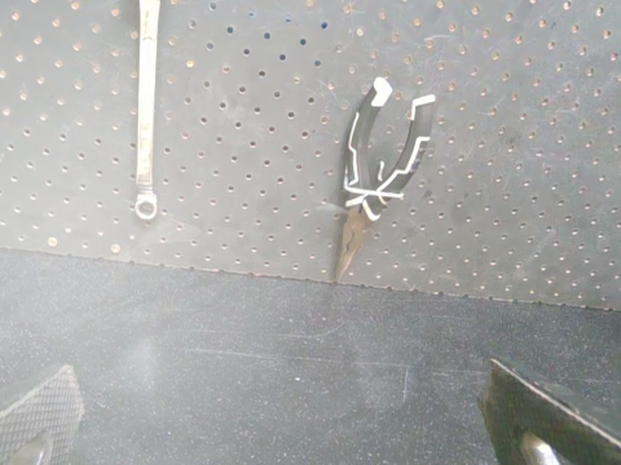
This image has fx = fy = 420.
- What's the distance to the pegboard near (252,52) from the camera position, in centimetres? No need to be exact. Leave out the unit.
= 30
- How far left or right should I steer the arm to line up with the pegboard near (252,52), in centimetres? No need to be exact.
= left by 3
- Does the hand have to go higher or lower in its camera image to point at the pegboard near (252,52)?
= up
